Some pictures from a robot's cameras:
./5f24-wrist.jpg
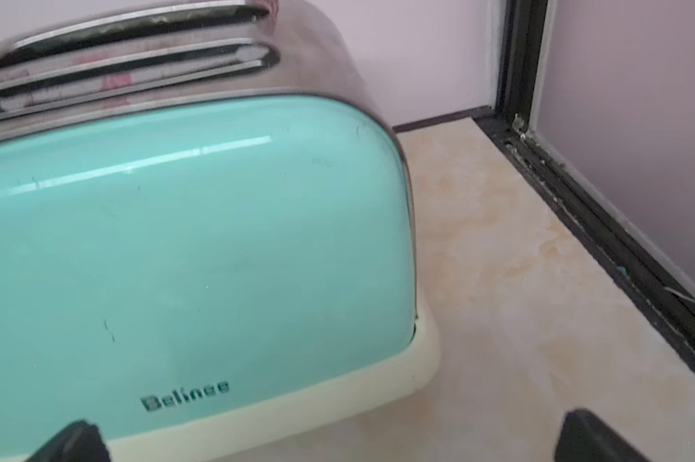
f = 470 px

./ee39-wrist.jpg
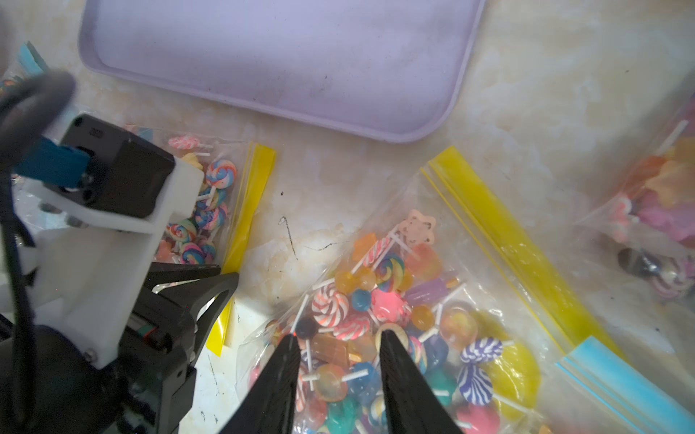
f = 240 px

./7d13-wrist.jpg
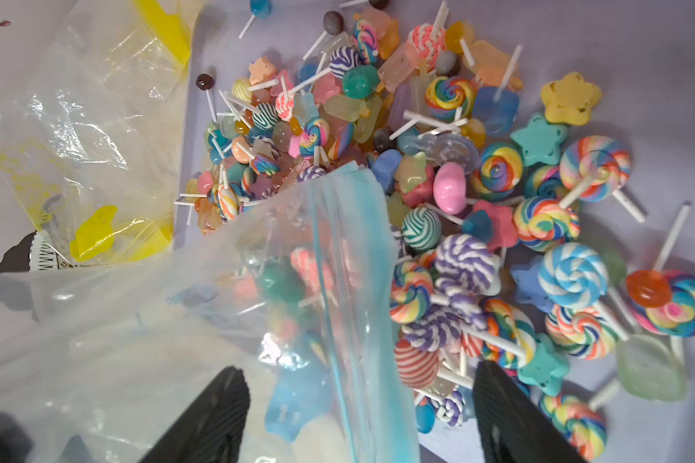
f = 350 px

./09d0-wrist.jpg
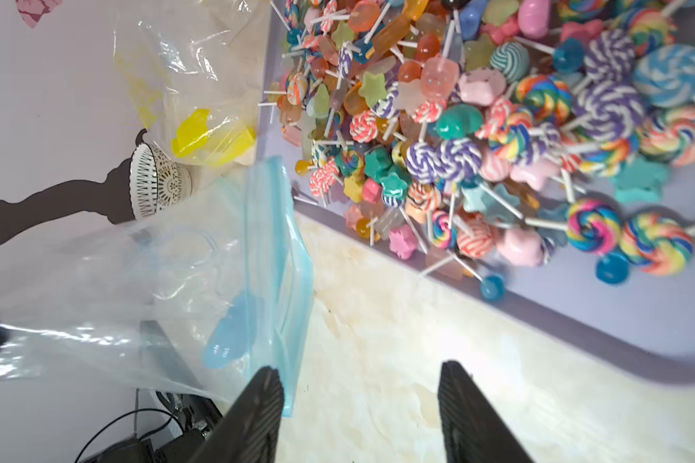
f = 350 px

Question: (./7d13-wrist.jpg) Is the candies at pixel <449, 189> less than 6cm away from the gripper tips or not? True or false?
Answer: false

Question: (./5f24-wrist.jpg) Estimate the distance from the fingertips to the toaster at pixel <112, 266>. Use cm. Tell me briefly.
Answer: Roughly 13.7cm.

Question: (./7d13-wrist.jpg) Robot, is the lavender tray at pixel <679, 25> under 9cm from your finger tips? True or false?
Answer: false

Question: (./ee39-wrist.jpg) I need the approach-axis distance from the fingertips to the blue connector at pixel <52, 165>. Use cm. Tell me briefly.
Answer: 2.4cm along the approach axis.

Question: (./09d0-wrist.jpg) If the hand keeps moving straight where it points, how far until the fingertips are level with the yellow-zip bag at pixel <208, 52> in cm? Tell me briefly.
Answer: Approx. 37.1cm.

